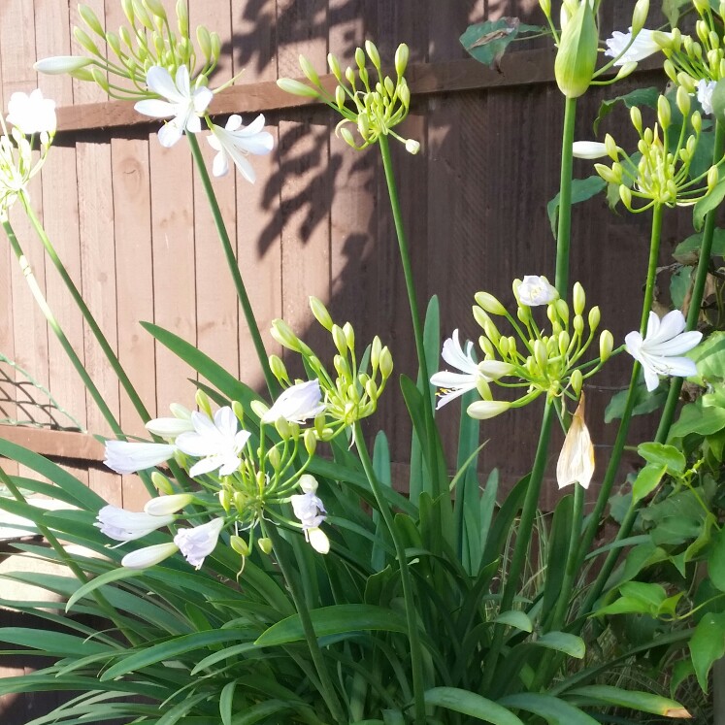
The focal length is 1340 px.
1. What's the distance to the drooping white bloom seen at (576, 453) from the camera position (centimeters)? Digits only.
152.8
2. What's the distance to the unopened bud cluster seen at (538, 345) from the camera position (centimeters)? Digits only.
151.2
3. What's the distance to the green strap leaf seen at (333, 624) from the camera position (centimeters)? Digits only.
175.8
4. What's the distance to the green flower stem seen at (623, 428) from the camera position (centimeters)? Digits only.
179.3
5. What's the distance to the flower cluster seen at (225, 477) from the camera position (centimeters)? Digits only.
151.8
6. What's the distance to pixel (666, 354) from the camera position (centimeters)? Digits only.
155.6
